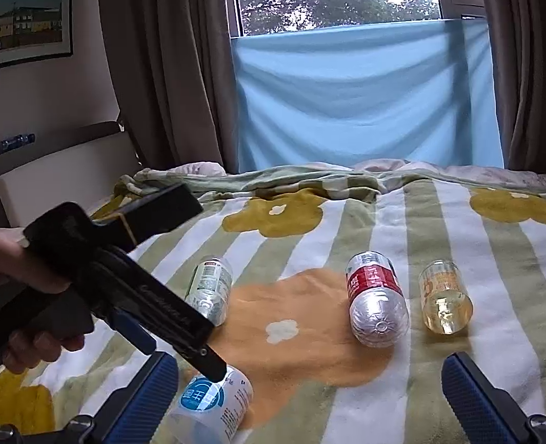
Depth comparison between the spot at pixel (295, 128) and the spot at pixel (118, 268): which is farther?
the spot at pixel (295, 128)
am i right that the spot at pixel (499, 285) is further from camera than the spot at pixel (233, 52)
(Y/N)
N
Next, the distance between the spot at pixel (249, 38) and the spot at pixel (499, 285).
4.2 feet
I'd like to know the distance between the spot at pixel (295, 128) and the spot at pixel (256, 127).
0.6 feet
